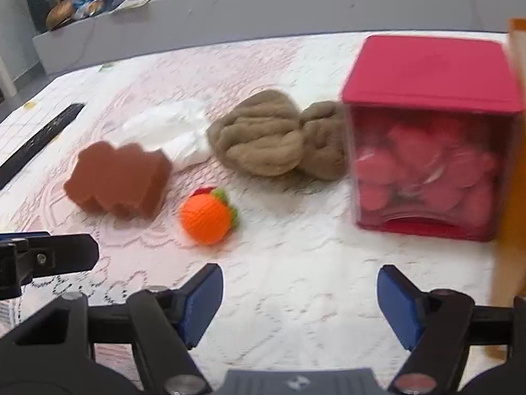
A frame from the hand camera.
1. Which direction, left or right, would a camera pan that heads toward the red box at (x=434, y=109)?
right
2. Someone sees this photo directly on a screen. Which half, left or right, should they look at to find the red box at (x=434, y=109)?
right
